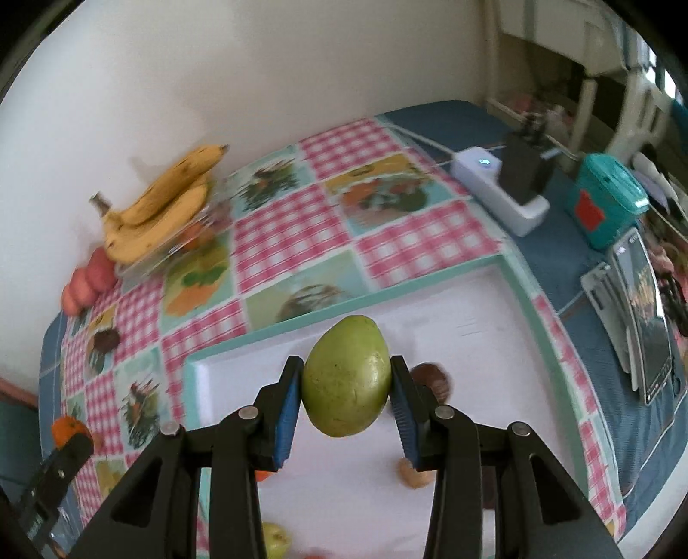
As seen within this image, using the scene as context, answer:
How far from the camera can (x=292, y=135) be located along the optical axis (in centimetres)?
36.3

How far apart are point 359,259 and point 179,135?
340 mm

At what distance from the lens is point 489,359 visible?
178 mm

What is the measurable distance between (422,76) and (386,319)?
0.420m

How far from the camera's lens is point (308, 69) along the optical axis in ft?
0.910

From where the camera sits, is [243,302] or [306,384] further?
[243,302]

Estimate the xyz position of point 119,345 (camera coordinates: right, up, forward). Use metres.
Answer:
(-0.320, -0.071, 0.273)

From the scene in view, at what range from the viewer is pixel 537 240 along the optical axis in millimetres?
214

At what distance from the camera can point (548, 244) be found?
0.209 m

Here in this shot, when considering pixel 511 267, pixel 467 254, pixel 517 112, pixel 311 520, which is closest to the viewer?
pixel 311 520

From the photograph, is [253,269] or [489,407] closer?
[489,407]

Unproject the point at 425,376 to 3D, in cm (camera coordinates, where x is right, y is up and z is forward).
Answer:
(5.4, -5.3, 16.2)

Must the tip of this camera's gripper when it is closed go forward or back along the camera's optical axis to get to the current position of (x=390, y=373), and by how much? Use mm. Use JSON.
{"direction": "back", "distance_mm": 25}

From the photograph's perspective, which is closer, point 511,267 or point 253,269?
point 511,267

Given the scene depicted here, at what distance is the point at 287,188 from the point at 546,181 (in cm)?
30.4

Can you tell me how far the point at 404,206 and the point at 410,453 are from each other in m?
0.232

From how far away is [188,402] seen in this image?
195 mm

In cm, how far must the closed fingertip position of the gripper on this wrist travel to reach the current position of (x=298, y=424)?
9.7

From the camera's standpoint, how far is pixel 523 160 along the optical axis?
6.57 inches

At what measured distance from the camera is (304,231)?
26.9cm

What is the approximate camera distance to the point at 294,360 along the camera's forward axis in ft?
0.370

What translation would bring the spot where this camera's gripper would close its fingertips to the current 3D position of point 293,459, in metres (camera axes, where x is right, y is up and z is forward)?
(-0.040, -0.093, 0.049)

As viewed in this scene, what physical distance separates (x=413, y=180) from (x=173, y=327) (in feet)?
1.060

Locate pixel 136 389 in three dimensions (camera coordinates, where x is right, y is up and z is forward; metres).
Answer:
(-0.258, -0.118, 0.241)

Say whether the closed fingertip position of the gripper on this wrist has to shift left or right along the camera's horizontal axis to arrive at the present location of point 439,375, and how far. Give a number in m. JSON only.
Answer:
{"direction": "right", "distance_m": 0.063}

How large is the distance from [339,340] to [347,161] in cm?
28.9

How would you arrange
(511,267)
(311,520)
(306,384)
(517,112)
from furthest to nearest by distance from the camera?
(517,112), (511,267), (311,520), (306,384)
